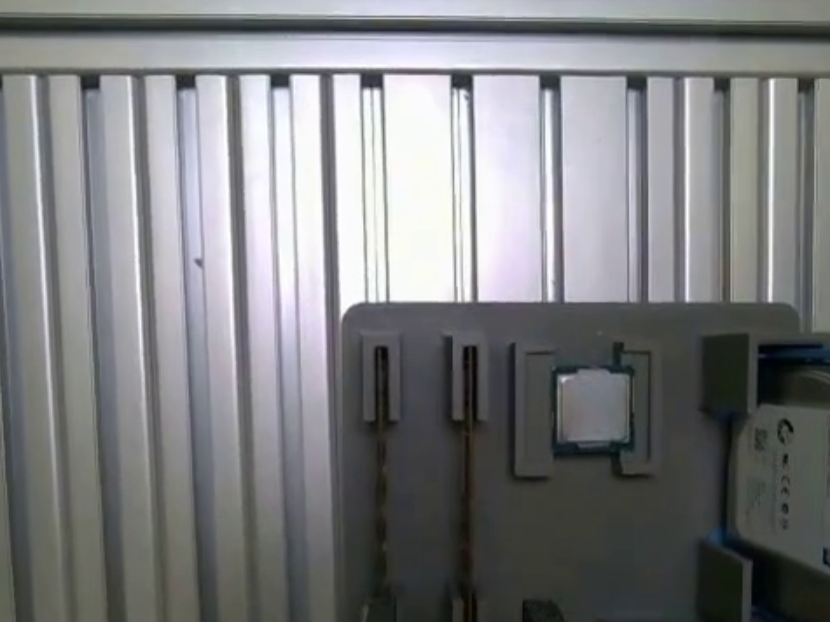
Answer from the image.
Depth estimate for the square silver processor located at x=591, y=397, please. 29.2 cm
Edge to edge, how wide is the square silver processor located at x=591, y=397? 3.2 cm
